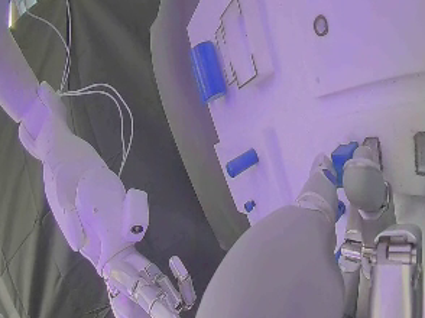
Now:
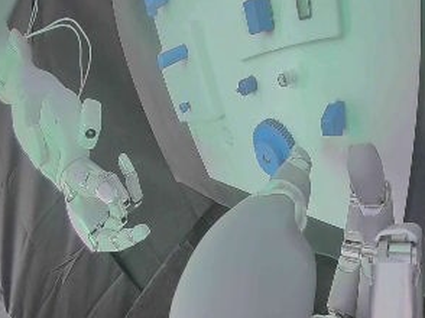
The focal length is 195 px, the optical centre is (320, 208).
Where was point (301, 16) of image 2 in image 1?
[419, 171]
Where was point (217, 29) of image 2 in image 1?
[300, 147]
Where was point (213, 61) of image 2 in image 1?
[290, 175]
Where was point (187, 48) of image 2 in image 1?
[257, 155]
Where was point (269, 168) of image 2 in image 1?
hidden
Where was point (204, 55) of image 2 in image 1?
[280, 167]
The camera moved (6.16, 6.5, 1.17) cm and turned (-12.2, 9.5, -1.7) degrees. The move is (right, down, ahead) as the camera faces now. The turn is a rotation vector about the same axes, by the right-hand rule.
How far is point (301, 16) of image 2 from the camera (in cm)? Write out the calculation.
Match in image 1: (419, 171)
Lens distortion: too large to triangulate
Depth by eye ≈ 11.4 cm
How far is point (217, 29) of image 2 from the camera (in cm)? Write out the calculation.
Match in image 1: (300, 147)
Lens distortion: too large to triangulate
Depth by eye ≈ 15.9 cm
